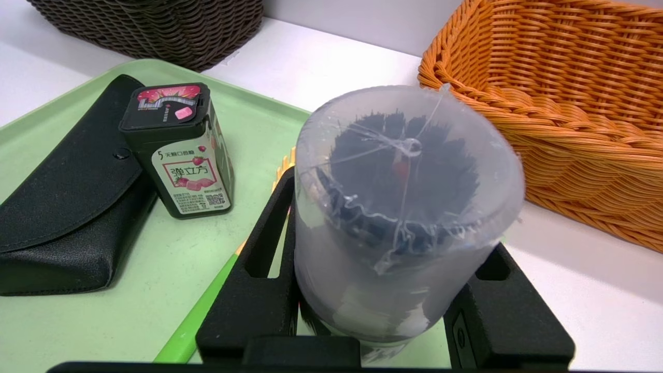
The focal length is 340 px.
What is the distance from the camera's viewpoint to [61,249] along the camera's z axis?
183 millimetres

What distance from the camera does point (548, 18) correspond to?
285 millimetres

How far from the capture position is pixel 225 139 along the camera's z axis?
0.922 ft

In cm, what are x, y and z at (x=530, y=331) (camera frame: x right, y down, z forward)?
(3.7, 2.7, 6.2)

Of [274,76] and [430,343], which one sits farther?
[274,76]

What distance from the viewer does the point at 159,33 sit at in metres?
0.298

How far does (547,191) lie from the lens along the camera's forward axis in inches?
8.95

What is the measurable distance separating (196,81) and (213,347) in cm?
31.9

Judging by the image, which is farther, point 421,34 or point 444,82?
point 421,34

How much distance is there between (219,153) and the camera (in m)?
0.204

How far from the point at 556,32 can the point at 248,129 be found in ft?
0.910

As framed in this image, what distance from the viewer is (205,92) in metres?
0.188

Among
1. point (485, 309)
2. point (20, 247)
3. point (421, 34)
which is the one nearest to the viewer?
point (485, 309)

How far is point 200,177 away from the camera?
0.198 metres

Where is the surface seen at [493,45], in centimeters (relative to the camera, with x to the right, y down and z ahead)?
(14.6, -13.2, 30.6)

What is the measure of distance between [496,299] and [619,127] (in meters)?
0.311

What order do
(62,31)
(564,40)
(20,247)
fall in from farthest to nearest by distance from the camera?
(62,31) > (564,40) > (20,247)

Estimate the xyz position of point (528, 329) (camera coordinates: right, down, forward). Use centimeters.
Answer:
(3.7, 2.7, 6.3)

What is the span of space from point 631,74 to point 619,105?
1.00 inches

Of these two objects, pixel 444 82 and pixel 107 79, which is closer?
pixel 444 82

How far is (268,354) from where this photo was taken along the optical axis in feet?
0.187

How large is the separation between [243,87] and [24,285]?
0.756ft

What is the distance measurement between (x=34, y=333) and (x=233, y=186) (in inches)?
5.36
